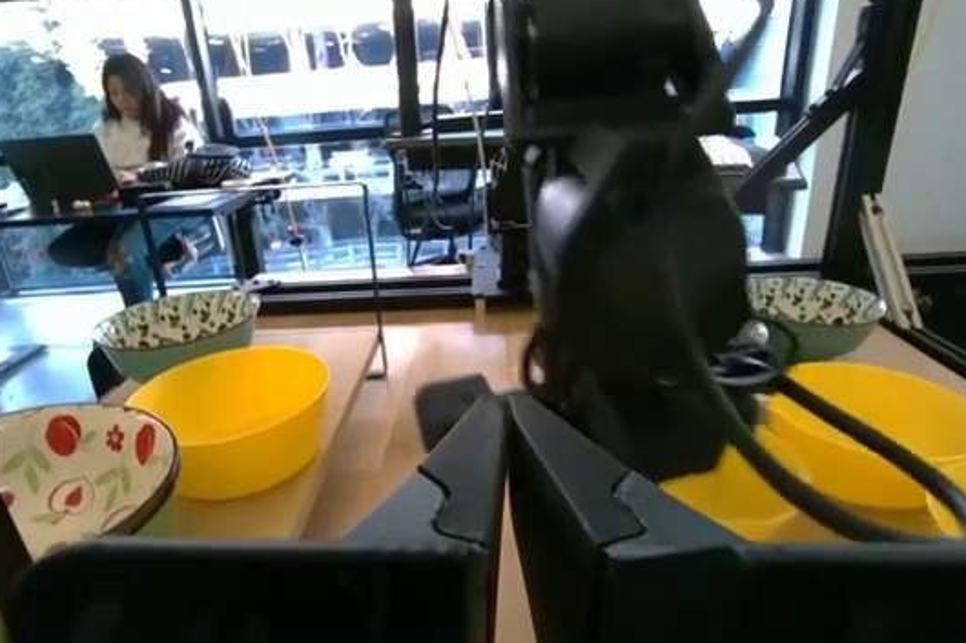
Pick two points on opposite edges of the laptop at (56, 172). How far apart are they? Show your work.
Actual size ~ 33.3 cm
Edges: (15, 175), (110, 169)
Apparent size = sqrt((110 - 15)**2 + (175 - 169)**2) = 95 px
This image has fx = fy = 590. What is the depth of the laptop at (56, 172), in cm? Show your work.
Distance from the camera = focal length * actual size / apparent size = 590 * 33.3 / 95 = 206.8 cm
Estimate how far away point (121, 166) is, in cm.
224.2
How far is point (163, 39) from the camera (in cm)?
290.0
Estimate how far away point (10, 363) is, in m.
2.604
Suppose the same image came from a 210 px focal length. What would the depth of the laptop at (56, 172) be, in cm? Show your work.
Distance from the camera = focal length * actual size / apparent size = 210 * 33.3 / 95 = 73.6 cm
